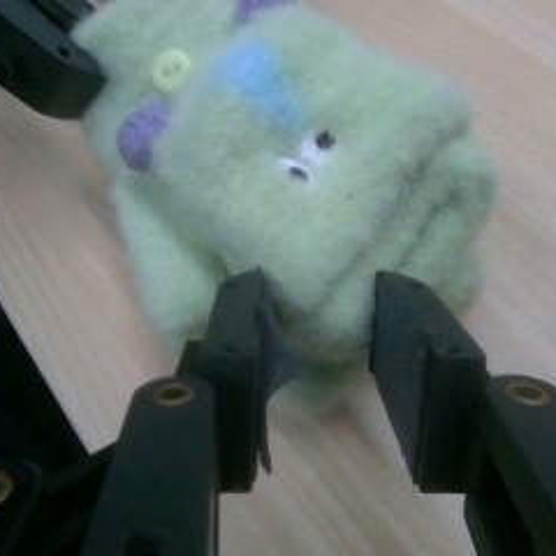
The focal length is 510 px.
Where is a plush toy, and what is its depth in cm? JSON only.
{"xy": [295, 161], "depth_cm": 10.1}
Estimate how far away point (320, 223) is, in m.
0.090
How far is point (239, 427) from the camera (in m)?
0.070
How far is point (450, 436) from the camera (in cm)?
7.2
